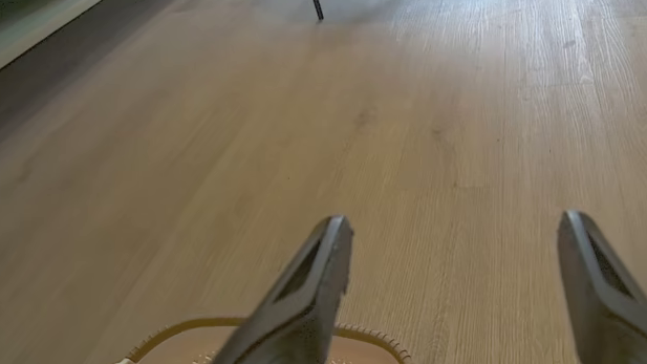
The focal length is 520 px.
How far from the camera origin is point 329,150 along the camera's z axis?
3.291 feet

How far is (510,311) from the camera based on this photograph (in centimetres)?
62.8

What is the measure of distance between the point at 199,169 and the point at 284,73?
35.0 cm

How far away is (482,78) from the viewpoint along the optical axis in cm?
104.5

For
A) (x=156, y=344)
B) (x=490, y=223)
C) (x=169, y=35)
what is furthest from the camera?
(x=169, y=35)

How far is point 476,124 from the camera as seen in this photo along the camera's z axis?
0.930 m

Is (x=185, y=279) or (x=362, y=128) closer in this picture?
(x=185, y=279)

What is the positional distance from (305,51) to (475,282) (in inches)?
34.12

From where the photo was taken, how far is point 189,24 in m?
1.733

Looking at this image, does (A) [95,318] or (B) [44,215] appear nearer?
(A) [95,318]

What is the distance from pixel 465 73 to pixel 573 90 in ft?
0.781

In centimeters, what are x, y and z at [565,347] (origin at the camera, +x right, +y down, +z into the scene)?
(27.3, 19.2, 56.8)

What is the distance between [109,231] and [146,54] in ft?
2.525

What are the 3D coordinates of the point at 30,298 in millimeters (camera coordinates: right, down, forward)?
(-440, 176, 932)

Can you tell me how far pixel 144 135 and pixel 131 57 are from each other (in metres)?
0.496

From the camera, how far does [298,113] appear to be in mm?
1134

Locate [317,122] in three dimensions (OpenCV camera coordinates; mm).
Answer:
(-12, -121, 1086)

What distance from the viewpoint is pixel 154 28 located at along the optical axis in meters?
1.775

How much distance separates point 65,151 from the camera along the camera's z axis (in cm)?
128.0

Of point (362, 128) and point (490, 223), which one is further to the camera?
point (362, 128)

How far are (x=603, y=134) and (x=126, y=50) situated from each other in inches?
54.73

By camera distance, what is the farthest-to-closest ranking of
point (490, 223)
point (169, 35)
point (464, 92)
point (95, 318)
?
point (169, 35), point (464, 92), point (95, 318), point (490, 223)

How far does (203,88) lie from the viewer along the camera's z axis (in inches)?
53.17
